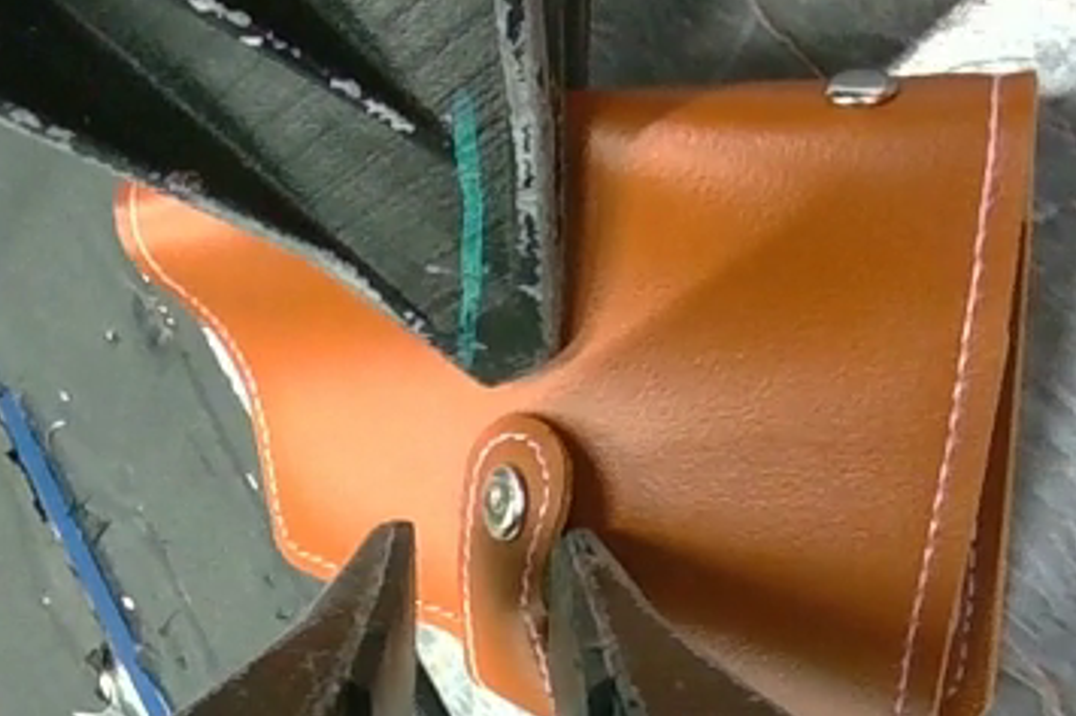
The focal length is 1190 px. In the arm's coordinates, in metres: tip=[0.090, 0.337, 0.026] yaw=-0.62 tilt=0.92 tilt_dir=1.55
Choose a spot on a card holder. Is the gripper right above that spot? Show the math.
Card holder: pixel (819, 362)
Going straight down, the gripper lands at: (491, 546)
Offset right in the picture ~ 0.042 m
Offset up in the picture ~ 0.027 m
Picture right, in the arm's axes = (cos(yaw), sin(yaw)) = (cos(-0.62), sin(-0.62)) = (0.814, -0.581)
Picture up, in the arm's axes = (-sin(yaw), cos(yaw)) = (0.581, 0.814)
Move = offset right * picture right + offset up * picture up = 0.042 * (0.814, -0.581) + 0.027 * (0.581, 0.814) = (0.050, -0.002) m
Target = tip + move = (0.090, 0.337) + (0.050, -0.002) = (0.140, 0.335) m
Length of the move = sqrt(0.050**2 + (-0.002)**2) = 0.050 m
Lined up (within 0.02 m)? 0.050 >= 0.02, so no
